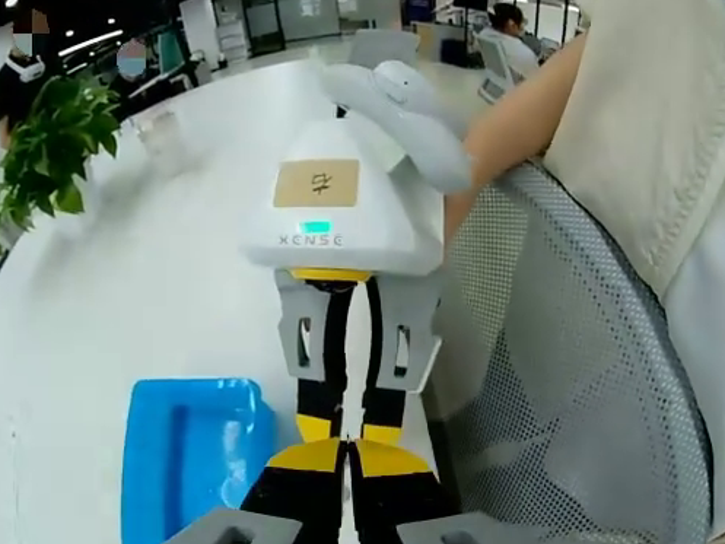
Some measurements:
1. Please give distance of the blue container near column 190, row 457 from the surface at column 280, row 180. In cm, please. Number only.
25.1
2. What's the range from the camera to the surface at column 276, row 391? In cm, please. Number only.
24.5
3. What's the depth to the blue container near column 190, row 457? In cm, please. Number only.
20.0
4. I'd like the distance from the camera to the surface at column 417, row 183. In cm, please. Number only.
9.3
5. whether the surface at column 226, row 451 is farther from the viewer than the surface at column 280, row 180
Yes.
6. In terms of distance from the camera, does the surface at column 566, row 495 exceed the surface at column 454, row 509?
Yes.
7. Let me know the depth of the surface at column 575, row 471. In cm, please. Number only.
13.9
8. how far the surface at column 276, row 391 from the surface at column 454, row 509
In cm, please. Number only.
21.9
